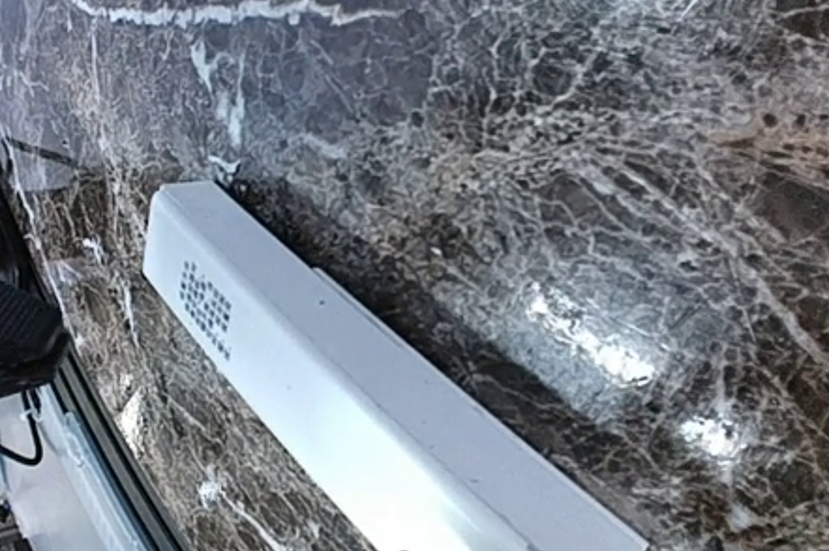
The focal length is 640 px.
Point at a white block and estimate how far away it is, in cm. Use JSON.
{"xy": [518, 550], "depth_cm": 9.7}
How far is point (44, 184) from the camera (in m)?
0.349
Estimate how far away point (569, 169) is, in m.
0.109
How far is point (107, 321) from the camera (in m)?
0.290
